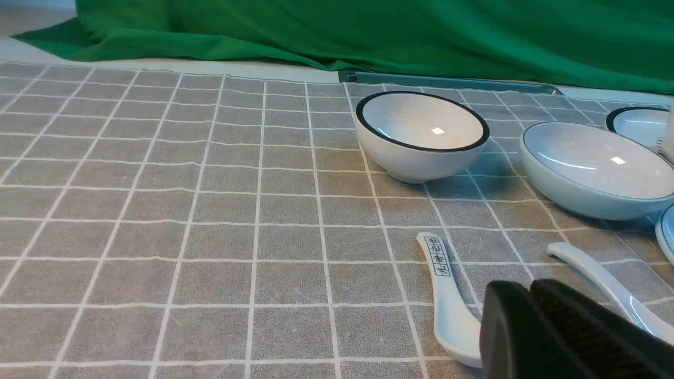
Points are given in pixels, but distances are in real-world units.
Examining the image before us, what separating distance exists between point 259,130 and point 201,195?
0.12 m

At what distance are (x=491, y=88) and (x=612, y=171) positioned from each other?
0.23 m

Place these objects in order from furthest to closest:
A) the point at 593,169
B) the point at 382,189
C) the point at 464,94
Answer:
the point at 464,94, the point at 593,169, the point at 382,189

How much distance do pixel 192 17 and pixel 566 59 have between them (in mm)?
494

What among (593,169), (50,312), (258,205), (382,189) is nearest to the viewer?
(50,312)

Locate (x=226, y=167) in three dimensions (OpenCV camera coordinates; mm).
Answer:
(-97, -24, 410)

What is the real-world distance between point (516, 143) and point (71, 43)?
537mm

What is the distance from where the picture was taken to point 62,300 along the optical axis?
0.28m

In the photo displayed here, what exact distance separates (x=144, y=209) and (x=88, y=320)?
0.336 feet

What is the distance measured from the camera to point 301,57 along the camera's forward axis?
1.986 feet

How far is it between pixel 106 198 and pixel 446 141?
288 millimetres

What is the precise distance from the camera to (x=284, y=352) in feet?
0.87

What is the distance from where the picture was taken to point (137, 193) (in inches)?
14.51

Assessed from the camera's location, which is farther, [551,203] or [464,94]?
[464,94]

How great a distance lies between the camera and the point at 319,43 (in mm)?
604

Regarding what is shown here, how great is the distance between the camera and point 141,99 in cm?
49.7

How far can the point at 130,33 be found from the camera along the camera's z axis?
567mm

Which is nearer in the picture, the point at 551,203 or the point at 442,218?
the point at 442,218

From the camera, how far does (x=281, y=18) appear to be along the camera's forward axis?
1.916 ft

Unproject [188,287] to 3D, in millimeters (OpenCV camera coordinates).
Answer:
(-94, 57, 297)

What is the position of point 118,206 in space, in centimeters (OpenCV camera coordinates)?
(-16.3, 0.8, 35.3)

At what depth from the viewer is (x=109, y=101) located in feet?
1.60
